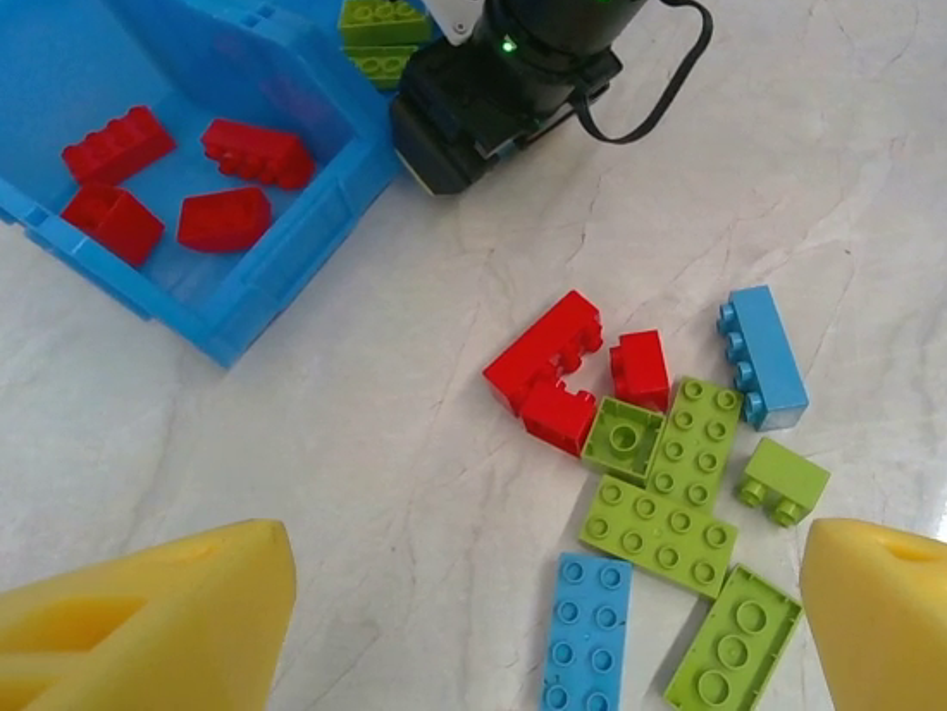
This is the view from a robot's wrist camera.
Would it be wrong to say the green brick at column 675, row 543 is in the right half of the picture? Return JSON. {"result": "no"}
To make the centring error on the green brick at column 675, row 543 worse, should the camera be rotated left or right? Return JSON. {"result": "left"}
